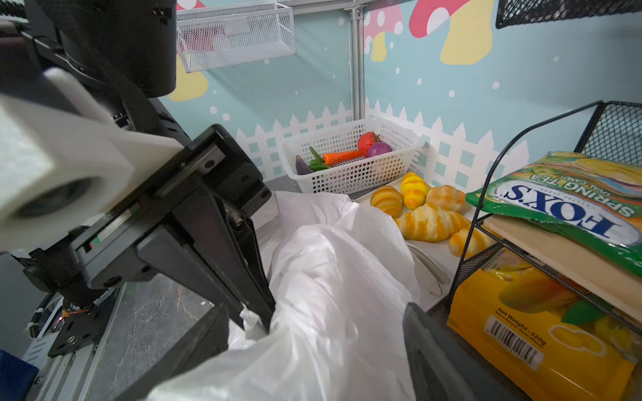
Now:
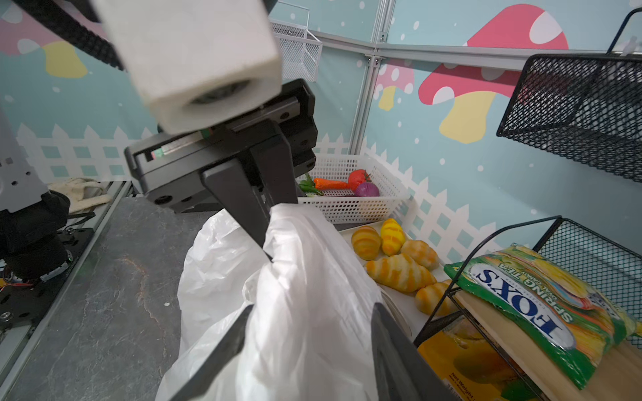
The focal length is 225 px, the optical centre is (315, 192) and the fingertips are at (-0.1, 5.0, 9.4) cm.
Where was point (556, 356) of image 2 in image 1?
[617, 256]
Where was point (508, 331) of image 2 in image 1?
[553, 246]
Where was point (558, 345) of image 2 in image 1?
[619, 244]
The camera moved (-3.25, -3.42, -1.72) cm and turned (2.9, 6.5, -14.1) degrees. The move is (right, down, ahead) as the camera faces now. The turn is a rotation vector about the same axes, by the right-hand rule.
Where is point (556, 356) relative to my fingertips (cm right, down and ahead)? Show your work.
Match in image 1: (617, 256)
Lens distortion: small, but non-square pixels can throw off triangulation
Depth by eye ≈ 20.0 cm
Right of the camera ≈ 21.5 cm
Down from the camera ≈ 13.7 cm
From the fingertips = (right, down, depth) − fingertips = (21.5, 13.7, 20.0) − (-0.1, 5.0, 9.4) = (21.6, 8.7, 10.6) cm
Is that point where the fingertips would close? no
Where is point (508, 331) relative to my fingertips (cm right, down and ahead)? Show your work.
Match in image 1: (553, 246)
Lens distortion: small, but non-square pixels can throw off triangulation
Depth by eye ≈ 23.8 cm
Right of the camera ≈ 20.4 cm
Down from the camera ≈ 13.9 cm
From the fingertips = (right, down, depth) − fingertips = (20.4, 13.9, 23.8) − (-0.1, 5.0, 9.4) = (20.5, 8.9, 14.4) cm
Is that point where the fingertips would close? no
